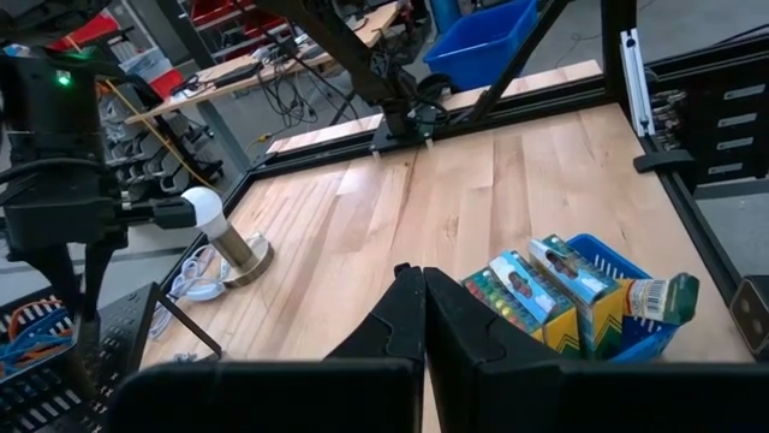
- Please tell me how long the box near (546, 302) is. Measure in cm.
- 9 cm.
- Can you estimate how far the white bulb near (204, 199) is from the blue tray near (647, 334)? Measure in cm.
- 53 cm.
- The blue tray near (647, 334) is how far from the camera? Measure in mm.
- 287 mm.
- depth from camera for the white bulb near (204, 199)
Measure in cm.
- 55 cm.
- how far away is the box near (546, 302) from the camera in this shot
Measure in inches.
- 11 in.
